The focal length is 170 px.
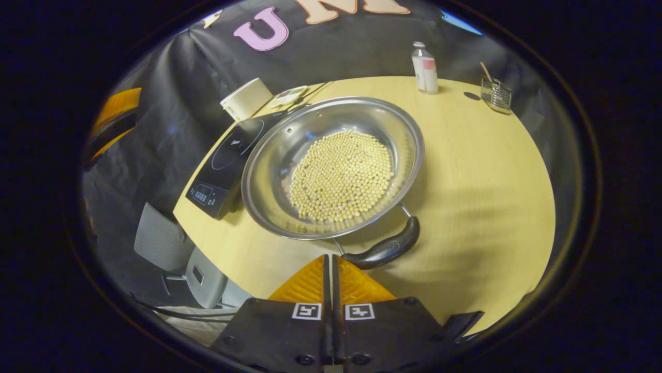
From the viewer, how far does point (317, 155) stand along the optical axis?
0.310m

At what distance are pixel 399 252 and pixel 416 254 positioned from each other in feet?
0.237

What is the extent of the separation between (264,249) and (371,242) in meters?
0.178

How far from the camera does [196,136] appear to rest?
67.0 centimetres

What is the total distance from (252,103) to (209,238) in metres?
0.606

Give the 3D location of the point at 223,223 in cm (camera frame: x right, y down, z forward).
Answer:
(-25.2, 8.2, 32.0)

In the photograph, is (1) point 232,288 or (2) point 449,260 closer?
(2) point 449,260

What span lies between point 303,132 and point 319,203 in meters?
0.169

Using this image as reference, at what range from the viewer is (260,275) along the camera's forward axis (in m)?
0.228

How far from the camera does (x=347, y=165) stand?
282mm

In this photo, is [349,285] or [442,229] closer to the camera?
[349,285]

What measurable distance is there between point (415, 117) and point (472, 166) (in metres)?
0.179

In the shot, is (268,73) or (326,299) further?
(268,73)

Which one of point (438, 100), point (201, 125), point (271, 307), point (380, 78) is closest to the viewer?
point (271, 307)

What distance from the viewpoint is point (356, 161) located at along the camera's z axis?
0.279 m

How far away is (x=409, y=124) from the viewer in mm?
206

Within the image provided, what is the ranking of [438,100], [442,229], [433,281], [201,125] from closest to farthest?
[433,281], [442,229], [438,100], [201,125]

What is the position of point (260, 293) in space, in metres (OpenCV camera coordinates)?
(-0.119, 0.192, 0.209)

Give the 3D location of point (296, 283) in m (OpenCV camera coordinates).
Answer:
(-0.024, 0.071, 0.096)

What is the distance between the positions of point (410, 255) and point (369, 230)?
0.233 ft

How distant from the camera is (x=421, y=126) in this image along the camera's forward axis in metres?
0.290

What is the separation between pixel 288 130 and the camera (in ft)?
0.991

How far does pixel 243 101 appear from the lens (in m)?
0.514
